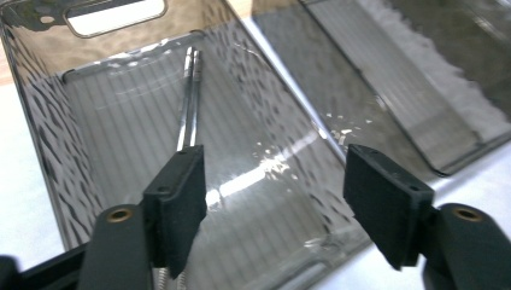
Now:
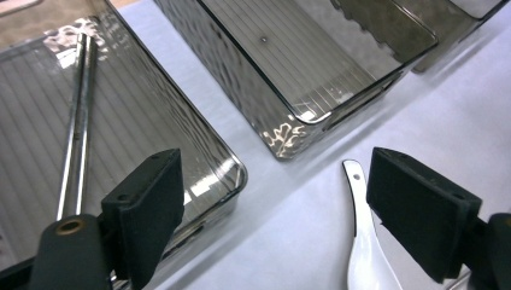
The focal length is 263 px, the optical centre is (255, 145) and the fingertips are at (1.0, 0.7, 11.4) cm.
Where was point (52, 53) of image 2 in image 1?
[161, 63]
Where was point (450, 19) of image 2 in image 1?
out of view
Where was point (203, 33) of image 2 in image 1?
[316, 63]
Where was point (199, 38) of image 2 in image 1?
[308, 67]
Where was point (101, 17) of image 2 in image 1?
[206, 31]
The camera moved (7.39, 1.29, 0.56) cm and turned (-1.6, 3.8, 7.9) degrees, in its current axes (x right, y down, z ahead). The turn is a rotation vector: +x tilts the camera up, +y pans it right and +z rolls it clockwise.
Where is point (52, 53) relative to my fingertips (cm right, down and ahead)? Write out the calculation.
Same point in image 1: (161, 63)
Lens distortion: small
Without the rotation = (161, 63) rotated by (1.6, -3.8, -7.9) degrees = (129, 68)
Disparity in x = 129 - 52 = 77 px
Pixels from centre = 129 - 255 = -126 px
Depth = (focal length · move right - pixels from centre · move ahead) / disparity = (263 · 7.39 - (-126) · 0.56) / 77 = (1943.57 - (-70.56)) / 77 = 2014.13 / 77 = 26.2 cm
Right of the camera ≈ -20.5 cm
Down from the camera ≈ -9.2 cm
Offset = (right, down, depth) - fingertips = (-20.5, -9.2, 26.2) - (1.0, 0.7, 11.4) = (-21.5, -9.9, 14.8) cm
Between the fingers? no
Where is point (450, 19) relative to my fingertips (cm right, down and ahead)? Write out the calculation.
Same point in image 1: out of view, so can't triangulate
Estimated depth ≈ 24.4 cm
Right of the camera ≈ 18.3 cm
Down from the camera ≈ -11.8 cm
Offset = (right, down, depth) - fingertips = (18.3, -11.8, 24.4) - (1.0, 0.7, 11.4) = (17.3, -12.5, 13.0) cm
Between the fingers? no
